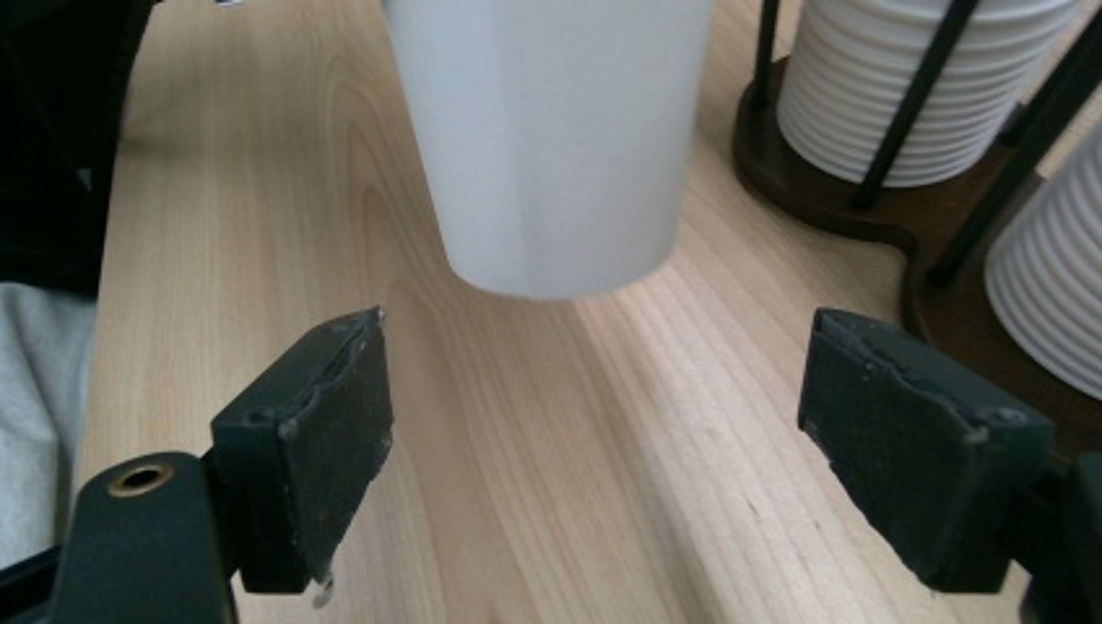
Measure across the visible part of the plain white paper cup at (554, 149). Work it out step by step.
Real size ≈ 5.3 cm
Edges: (419, 149), (687, 149)
Apparent size = 687 - 419 = 268 px
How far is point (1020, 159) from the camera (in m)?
0.142
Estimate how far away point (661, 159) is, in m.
0.107
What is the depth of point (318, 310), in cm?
22.5
